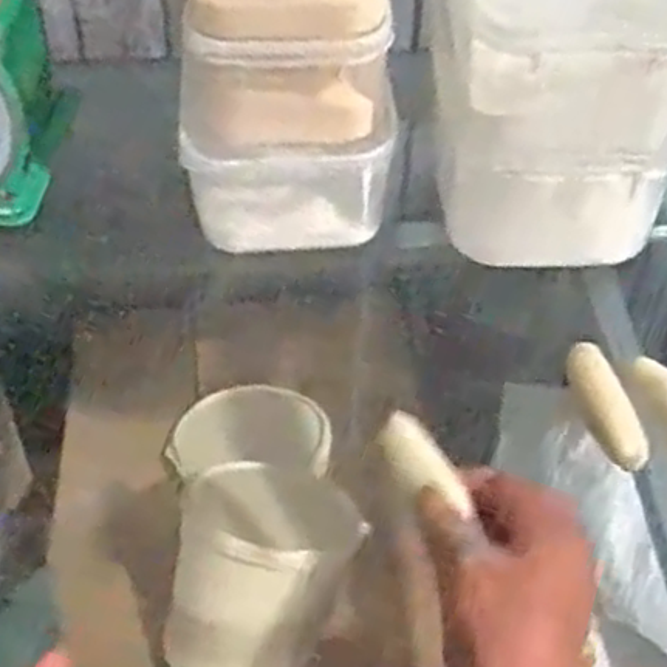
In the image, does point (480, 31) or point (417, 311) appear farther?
point (417, 311)

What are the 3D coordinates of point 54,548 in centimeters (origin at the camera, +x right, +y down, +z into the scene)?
(-30.8, 23.7, 112.5)

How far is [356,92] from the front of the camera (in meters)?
0.592

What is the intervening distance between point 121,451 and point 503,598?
858mm

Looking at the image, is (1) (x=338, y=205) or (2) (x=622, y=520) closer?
(1) (x=338, y=205)

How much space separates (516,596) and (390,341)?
86.7cm

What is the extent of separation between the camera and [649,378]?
579 millimetres

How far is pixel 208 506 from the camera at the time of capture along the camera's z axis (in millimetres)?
996

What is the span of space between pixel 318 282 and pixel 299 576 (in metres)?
0.456

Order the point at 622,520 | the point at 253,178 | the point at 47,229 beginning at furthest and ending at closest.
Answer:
the point at 47,229 → the point at 622,520 → the point at 253,178

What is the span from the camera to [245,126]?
0.587 m

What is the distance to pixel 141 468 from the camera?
3.957ft

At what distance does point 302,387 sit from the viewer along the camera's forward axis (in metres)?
1.306

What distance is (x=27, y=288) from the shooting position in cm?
112.7

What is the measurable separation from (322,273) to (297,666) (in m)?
0.501

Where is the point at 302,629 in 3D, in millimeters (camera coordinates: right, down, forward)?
(-30, 287, 993)

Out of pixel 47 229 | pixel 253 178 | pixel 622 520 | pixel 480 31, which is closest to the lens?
pixel 480 31

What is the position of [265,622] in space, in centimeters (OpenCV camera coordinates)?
(-6.4, 27.1, 95.7)

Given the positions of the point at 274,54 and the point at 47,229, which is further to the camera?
the point at 47,229

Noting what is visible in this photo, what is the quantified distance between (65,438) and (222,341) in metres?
0.267

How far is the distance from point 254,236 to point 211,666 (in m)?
0.493

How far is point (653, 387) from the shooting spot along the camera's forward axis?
0.574 meters

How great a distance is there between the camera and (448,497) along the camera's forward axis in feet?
1.494
